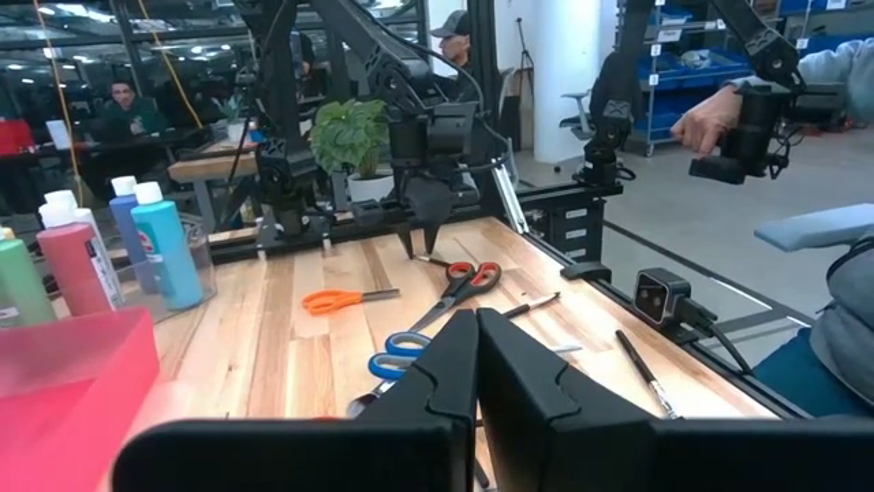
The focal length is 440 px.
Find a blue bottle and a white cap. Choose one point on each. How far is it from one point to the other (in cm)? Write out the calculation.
Blue bottle: at (156, 216), depth: about 55.1 cm
White cap: at (146, 190), depth: about 56.2 cm
Gap in the image plane: about 4.0 cm
Depth gap = 56.2 - 55.1 = 1.1 cm
Total distance = sqrt(gap in the image plane^2 + depth gap^2) = sqrt(4.0^2 + 1.1^2) = 4.1 cm
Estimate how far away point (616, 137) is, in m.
0.840
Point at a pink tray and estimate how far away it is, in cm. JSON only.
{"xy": [79, 361], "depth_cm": 46.5}
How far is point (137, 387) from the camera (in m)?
0.409
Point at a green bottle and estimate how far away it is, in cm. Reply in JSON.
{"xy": [25, 305], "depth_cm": 46.2}
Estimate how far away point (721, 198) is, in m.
3.471
